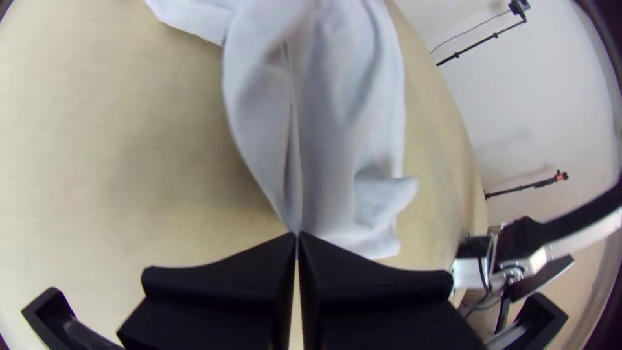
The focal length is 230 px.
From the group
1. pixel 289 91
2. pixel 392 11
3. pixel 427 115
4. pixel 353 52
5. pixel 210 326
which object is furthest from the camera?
pixel 392 11

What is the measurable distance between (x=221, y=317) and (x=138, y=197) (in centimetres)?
9.6

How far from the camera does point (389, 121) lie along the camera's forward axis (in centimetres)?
21.0

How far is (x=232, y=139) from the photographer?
13.4 centimetres

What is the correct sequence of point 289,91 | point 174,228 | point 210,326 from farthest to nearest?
point 289,91, point 174,228, point 210,326

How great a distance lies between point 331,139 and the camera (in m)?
0.167

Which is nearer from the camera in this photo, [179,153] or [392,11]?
[179,153]

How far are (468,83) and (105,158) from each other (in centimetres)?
163.1

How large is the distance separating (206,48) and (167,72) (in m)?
0.036

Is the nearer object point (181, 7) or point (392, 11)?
point (181, 7)

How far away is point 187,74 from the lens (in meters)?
0.126

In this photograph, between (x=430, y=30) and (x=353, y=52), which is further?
(x=430, y=30)

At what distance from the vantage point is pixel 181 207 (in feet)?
0.364

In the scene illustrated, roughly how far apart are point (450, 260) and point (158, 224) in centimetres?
35.6

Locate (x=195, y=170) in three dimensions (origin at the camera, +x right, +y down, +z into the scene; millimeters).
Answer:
(-58, -4, 119)

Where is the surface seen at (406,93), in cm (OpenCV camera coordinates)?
(15.3, -11.7, 27.0)

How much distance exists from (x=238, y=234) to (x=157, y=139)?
7.4 cm

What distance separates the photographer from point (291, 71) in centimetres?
16.4

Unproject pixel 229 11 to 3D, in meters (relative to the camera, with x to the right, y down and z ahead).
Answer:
(-0.055, -0.134, 0.139)

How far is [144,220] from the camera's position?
0.099 m

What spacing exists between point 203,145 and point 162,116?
3.3 cm

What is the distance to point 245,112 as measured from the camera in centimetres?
13.6

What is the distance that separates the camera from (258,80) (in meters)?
0.141
